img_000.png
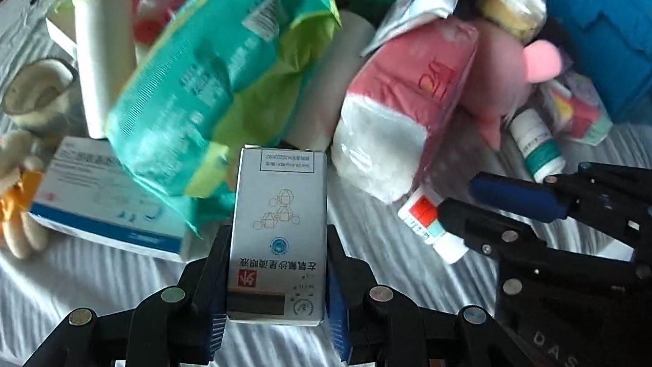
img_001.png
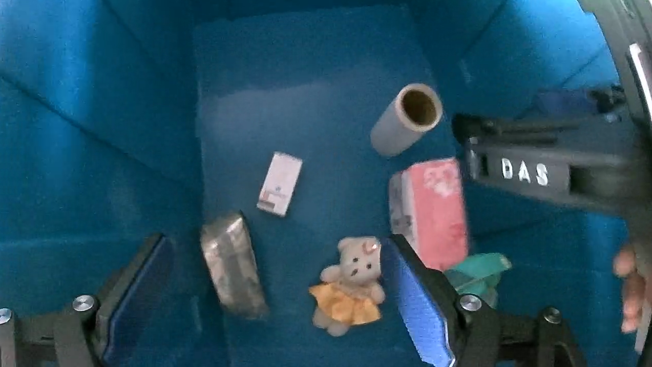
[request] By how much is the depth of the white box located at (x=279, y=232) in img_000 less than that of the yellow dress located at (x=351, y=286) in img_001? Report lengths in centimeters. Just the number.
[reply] 19.4
